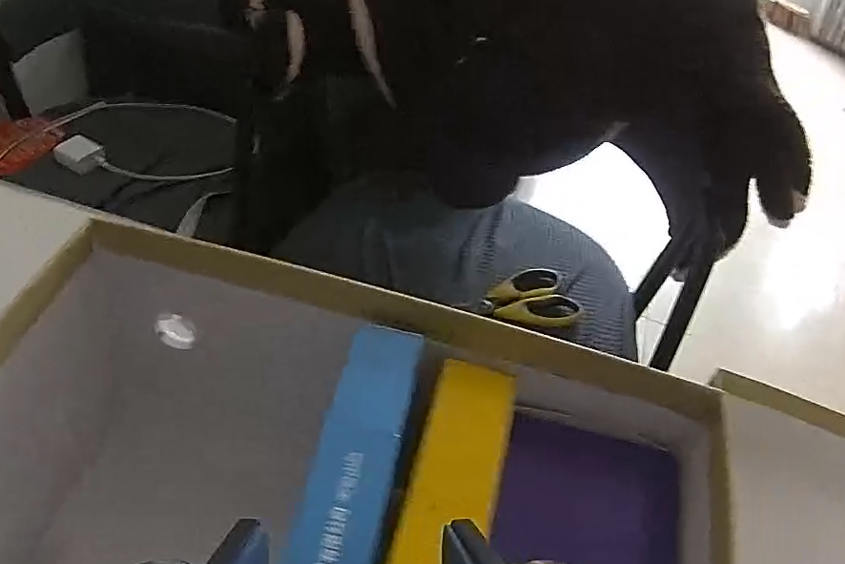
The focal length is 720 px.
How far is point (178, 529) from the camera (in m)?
0.295
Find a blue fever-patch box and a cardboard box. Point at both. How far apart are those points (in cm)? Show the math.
Blue fever-patch box: pixel (340, 530), depth ≈ 19.0 cm
Cardboard box: pixel (34, 320), depth ≈ 23.3 cm
Difference across the image ≈ 12.4 cm
Depth difference = 23.3 − 19.0 = 4.3 cm
Total distance = √(difference across the image² + depth difference²) = √(12.4² + 4.3²) = 13.1 cm
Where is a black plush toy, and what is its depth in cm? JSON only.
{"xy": [521, 33], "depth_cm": 71.4}
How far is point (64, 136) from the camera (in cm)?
100.2
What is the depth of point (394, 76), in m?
0.781
